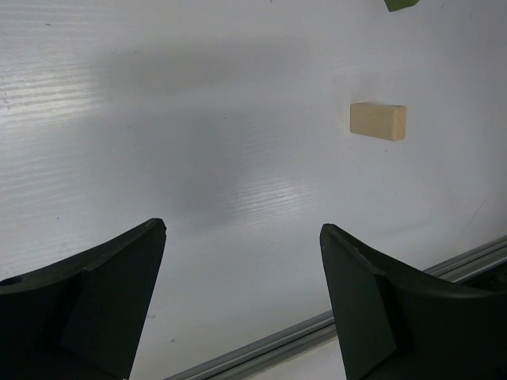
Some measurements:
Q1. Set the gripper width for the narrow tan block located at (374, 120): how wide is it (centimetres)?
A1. 3.0cm

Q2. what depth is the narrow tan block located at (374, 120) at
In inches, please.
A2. 11.5in

